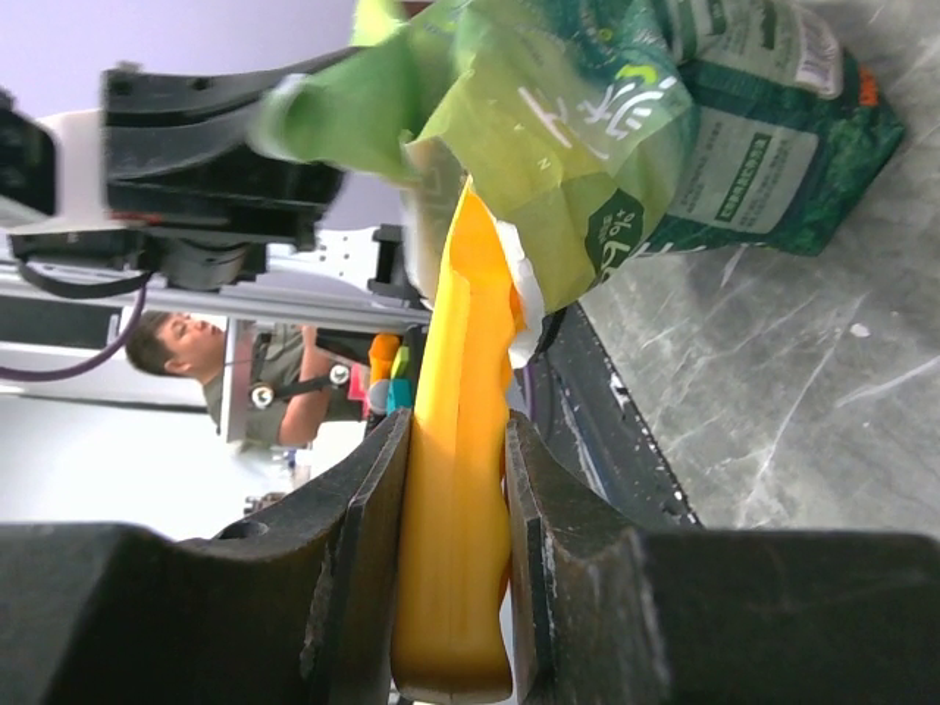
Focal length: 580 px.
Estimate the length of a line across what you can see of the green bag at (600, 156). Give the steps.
Physical size: about 23.4 cm
Endpoints: (276, 156), (889, 156)
Size in pixels = 889 - 276 = 613 px
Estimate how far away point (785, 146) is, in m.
0.22
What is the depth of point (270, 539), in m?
0.07
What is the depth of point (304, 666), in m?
0.06
